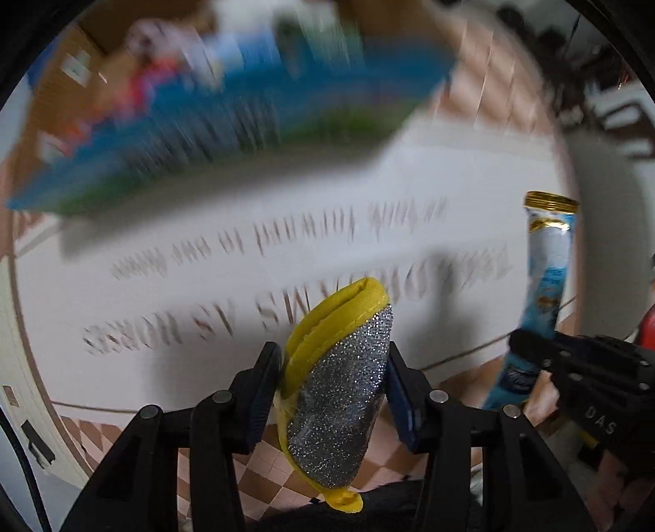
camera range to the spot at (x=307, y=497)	24.4 cm.
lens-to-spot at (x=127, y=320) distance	20.0 cm.
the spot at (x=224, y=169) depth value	20.6 cm.
